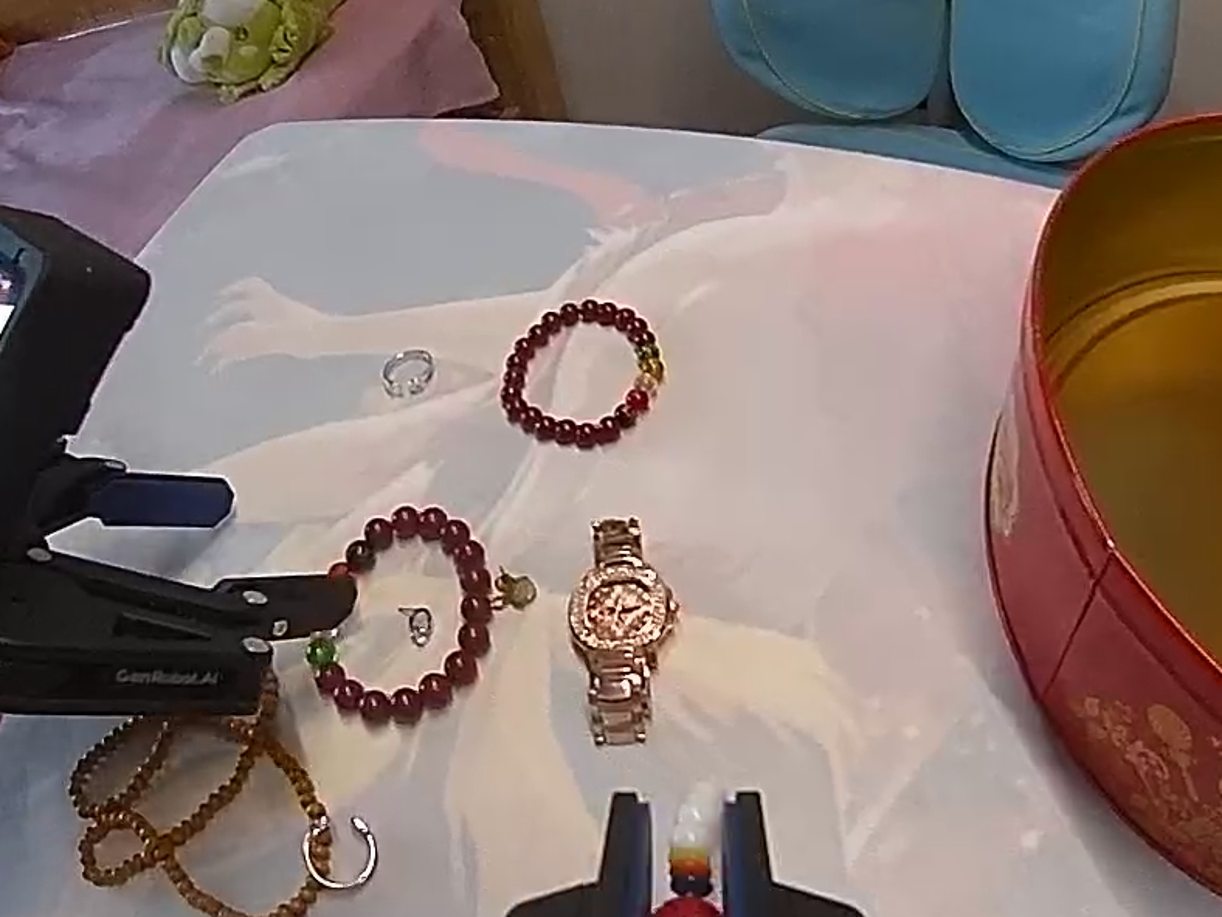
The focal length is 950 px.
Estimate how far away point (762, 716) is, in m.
0.266
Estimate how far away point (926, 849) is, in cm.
24.1
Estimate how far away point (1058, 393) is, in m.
0.304
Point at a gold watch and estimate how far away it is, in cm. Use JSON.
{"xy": [617, 604], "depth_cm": 28.0}
